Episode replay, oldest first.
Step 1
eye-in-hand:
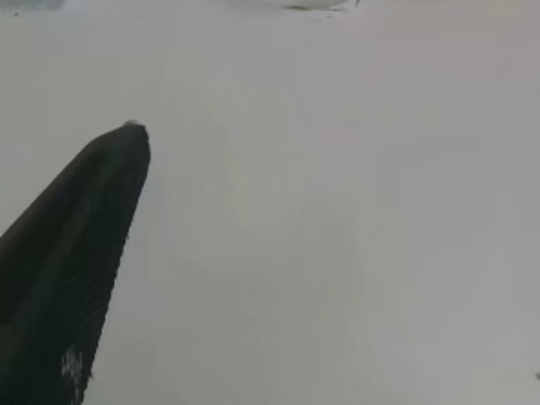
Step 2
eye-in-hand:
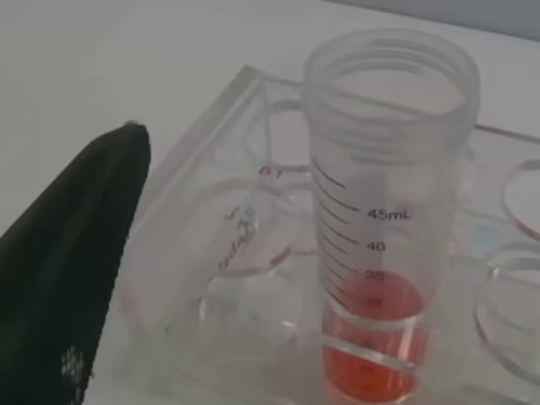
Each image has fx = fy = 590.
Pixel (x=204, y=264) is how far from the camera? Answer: 228 millimetres
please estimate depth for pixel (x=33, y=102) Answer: 309 millimetres
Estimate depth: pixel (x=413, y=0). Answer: 338 millimetres
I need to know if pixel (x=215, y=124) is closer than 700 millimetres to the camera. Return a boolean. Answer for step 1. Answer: true
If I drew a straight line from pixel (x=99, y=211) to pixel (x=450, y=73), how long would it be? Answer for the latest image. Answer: 247 millimetres
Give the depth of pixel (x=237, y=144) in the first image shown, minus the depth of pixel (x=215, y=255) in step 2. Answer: 110 millimetres
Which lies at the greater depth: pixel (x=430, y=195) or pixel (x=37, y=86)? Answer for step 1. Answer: pixel (x=37, y=86)
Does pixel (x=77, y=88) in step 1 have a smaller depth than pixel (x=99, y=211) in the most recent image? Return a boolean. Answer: false
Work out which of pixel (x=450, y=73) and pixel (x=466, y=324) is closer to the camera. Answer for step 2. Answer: pixel (x=466, y=324)
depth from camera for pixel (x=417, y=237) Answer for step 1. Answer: 286 millimetres
